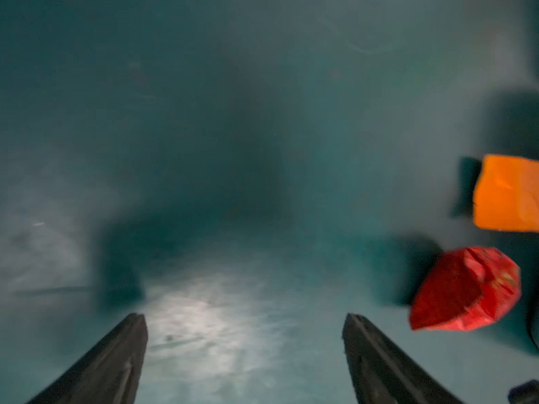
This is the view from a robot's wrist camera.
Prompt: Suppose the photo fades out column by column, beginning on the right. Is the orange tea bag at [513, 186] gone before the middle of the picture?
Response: yes

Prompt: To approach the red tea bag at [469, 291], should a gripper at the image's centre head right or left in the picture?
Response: right

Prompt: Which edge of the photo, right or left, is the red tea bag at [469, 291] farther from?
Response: left

